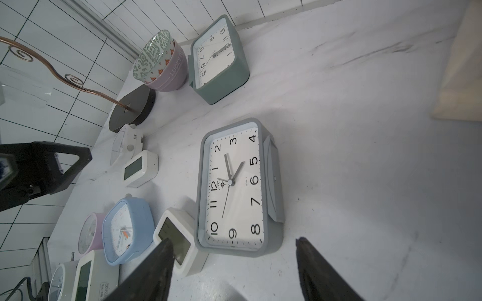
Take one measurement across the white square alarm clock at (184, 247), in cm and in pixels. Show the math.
Actual span: about 9.2 cm
Edges: (163, 214), (200, 270)
Apparent span = sqrt((200 - 163)^2 + (270 - 214)^2) = 67 px
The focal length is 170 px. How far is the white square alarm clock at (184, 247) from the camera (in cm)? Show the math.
Distance = focal length * actual span / apparent span = 170 * 9.2 / 67 = 23.3 cm
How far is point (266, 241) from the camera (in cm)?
15.8
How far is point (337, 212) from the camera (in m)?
0.169
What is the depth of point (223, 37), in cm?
31.8
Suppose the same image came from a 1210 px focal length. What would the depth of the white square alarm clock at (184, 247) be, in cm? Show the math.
Distance = focal length * actual span / apparent span = 1210 * 9.2 / 67 = 166.1 cm
